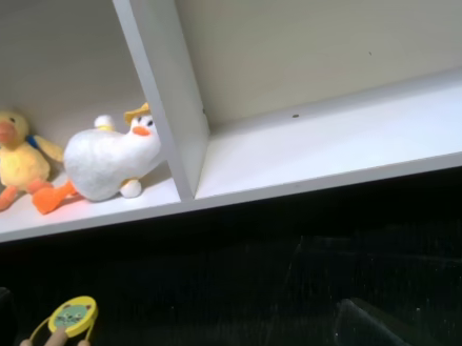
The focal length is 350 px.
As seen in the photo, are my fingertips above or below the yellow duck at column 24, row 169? In the photo, the fingertips are below the yellow duck at column 24, row 169.
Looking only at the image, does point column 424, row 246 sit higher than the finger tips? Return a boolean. True.
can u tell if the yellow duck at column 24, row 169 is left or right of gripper Left for the yellow duck at column 24, row 169.
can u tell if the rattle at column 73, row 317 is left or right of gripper Left for the rattle at column 73, row 317.
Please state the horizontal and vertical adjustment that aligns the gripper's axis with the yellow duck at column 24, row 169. Go 21.1 cm to the left and 11.4 cm down.
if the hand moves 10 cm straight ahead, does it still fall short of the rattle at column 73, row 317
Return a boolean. True
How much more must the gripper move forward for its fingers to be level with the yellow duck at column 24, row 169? The yellow duck at column 24, row 169 is 33.5 cm ahead.
